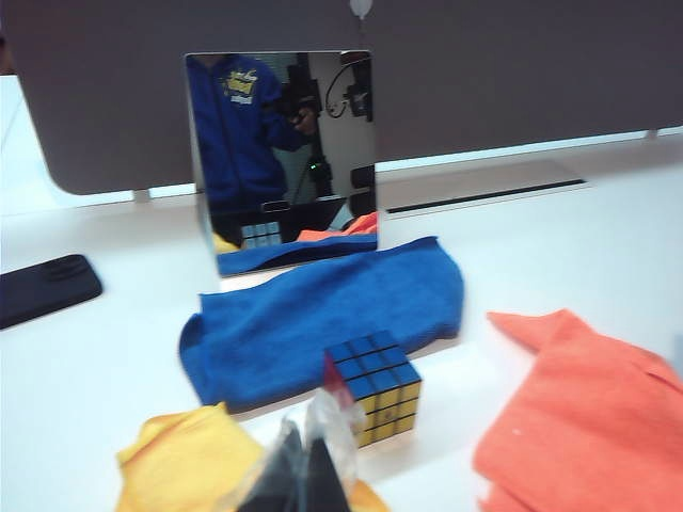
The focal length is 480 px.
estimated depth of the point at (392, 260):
22.7 inches.
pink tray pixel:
No pink tray in this image.
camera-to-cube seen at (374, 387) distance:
13.8 inches.
